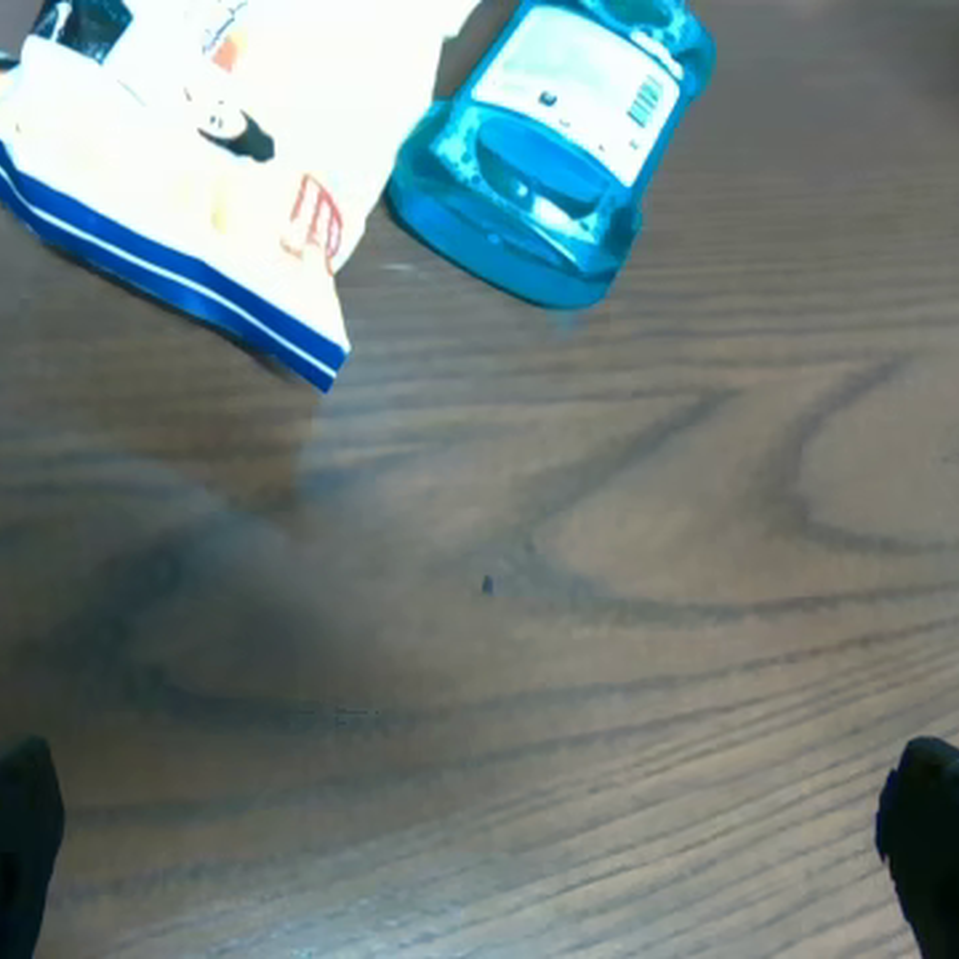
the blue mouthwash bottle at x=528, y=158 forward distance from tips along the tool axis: 20.5 cm
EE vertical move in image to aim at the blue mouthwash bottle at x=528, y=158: up
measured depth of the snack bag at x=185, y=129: 20.4 cm
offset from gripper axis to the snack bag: left 6.7 cm, then up 5.7 cm
